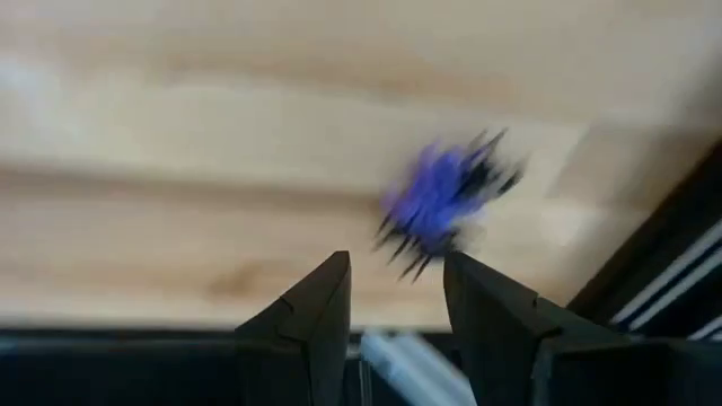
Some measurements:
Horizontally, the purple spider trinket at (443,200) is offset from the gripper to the right.
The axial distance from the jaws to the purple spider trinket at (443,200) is 2.6 centimetres.
